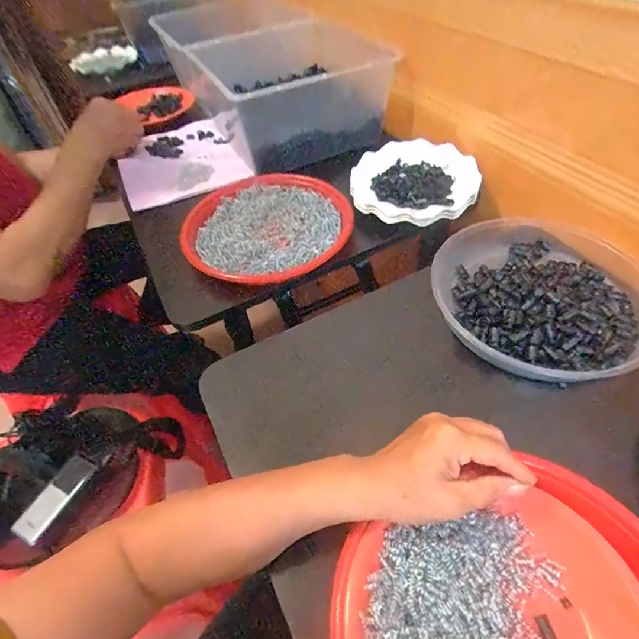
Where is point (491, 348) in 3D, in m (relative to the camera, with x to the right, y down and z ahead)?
(0.178, 0.030, 0.419)

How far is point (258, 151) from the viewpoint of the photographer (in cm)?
68.0

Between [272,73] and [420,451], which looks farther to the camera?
[272,73]

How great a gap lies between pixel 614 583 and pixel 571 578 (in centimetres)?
2.5

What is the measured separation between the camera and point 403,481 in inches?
10.66

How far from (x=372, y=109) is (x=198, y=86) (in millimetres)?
460

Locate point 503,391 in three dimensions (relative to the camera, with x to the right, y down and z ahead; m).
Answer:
(0.188, 0.074, 0.414)

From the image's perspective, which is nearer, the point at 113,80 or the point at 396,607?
the point at 396,607

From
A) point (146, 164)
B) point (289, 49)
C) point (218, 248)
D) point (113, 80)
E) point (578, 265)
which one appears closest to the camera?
point (578, 265)

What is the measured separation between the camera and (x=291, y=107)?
0.625 m

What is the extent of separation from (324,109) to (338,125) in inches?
1.61

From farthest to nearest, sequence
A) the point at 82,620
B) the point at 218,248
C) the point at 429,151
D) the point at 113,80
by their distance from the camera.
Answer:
the point at 113,80 > the point at 429,151 > the point at 218,248 > the point at 82,620

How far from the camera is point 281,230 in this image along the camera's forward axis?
60.4 cm

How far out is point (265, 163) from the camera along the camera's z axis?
2.257 ft

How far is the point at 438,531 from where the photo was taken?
12.11 inches

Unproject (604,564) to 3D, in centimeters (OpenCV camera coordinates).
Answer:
(20.3, 17.4, 28.8)

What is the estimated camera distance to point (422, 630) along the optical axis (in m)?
0.271

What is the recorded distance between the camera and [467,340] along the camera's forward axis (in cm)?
42.9

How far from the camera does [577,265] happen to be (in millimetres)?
504

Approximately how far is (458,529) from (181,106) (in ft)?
3.299

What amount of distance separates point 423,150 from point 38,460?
31.29 inches

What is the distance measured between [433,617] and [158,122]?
1.054m

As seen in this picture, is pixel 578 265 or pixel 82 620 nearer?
pixel 82 620
